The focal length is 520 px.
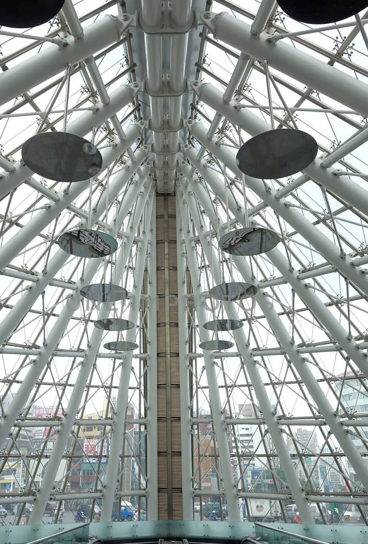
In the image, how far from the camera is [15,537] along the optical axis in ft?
69.9

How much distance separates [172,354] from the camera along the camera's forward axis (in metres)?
37.9

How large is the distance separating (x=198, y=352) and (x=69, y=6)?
2788cm

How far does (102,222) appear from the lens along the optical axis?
3085 cm

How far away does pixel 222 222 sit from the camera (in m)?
33.3

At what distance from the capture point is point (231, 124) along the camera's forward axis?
85.4 feet

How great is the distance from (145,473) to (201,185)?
65.7 feet

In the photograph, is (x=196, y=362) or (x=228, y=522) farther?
(x=196, y=362)

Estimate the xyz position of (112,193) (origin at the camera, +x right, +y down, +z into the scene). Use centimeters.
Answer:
(-377, -414, 2776)

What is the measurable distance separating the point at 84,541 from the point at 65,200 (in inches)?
511

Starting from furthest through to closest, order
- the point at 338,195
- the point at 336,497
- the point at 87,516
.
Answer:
the point at 87,516
the point at 336,497
the point at 338,195

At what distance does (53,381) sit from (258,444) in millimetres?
14038

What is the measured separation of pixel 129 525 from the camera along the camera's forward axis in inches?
1098

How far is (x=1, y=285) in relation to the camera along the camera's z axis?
27.2 meters

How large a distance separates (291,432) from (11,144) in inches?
915

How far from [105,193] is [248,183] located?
920 centimetres

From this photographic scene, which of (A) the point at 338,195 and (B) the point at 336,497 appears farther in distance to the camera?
(B) the point at 336,497

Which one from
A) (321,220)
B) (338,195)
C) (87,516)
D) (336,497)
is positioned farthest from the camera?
(87,516)

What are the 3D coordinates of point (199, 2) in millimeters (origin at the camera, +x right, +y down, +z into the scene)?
(526, -9062, 18144)

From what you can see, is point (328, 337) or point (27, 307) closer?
point (27, 307)

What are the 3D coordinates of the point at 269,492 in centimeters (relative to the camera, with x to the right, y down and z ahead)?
(534, 1384, 3222)

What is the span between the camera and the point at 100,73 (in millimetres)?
21617

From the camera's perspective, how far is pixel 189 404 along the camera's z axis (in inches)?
1463
